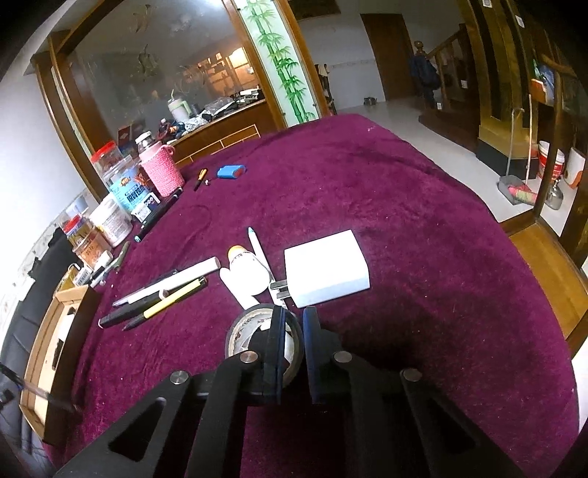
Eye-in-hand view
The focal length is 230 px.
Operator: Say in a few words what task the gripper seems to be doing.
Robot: reaching for the roll of tape
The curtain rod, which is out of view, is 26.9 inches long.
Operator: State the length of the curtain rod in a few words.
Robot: 26.9 inches
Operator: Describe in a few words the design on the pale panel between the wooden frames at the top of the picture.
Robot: green bamboo stalks
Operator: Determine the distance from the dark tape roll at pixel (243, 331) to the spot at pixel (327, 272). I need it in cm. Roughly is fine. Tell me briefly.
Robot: Somewhere around 7 cm.
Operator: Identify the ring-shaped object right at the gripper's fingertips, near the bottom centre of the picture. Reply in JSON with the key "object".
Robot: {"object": "roll of tape"}
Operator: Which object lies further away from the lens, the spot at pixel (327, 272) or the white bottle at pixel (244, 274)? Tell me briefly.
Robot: The white bottle is further away.
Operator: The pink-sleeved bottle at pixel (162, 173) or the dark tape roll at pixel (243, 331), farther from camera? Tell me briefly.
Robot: Looks like the pink-sleeved bottle.
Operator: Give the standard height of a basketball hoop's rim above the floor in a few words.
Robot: 10 feet (about 3.05 m)
